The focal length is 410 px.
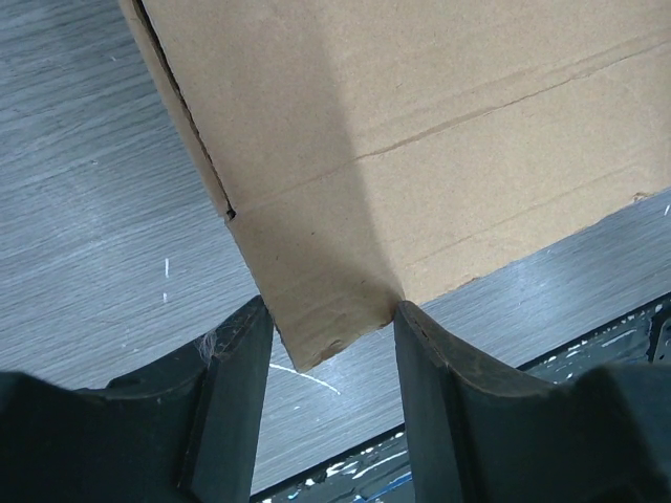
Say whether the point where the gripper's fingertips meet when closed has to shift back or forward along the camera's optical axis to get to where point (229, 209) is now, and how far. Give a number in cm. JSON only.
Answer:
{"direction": "back", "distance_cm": 3.2}

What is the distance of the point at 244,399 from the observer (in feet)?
0.34

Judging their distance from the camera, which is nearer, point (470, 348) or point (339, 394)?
point (470, 348)

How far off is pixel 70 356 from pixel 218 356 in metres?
0.16

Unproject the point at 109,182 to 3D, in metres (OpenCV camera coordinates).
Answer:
(-0.098, -0.031, 0.177)

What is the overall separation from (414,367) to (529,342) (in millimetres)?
264

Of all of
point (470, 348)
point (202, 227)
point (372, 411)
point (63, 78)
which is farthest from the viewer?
point (372, 411)

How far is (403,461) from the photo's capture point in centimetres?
34.8

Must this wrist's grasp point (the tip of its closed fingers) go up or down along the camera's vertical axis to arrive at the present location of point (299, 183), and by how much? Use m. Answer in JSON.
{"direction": "up", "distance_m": 0.037}

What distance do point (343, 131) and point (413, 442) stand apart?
0.09 meters

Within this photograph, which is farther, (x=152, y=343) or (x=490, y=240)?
(x=152, y=343)

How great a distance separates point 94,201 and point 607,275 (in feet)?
1.17

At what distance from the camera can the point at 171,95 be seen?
0.340ft

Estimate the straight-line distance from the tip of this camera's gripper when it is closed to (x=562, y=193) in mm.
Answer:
97

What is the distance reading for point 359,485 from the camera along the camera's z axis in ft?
1.12

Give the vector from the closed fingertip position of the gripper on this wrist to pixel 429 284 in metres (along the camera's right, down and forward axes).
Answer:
(0.036, -0.005, 0.001)

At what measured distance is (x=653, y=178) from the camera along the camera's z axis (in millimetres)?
167

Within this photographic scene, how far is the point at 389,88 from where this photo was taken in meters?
0.12

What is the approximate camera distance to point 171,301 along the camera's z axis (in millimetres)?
212

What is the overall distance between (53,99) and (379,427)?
0.29 meters

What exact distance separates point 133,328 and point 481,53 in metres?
0.20

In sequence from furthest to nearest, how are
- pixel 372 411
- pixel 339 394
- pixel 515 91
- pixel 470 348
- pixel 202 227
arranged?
pixel 372 411, pixel 339 394, pixel 202 227, pixel 515 91, pixel 470 348

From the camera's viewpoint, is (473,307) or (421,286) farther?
(473,307)

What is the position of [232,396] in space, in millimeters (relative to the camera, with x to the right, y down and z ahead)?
(-23, 32, 93)

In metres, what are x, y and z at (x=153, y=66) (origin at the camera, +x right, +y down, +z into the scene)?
(-0.045, -0.046, 0.101)

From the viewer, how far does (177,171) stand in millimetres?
184

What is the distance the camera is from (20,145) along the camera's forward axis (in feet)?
0.53
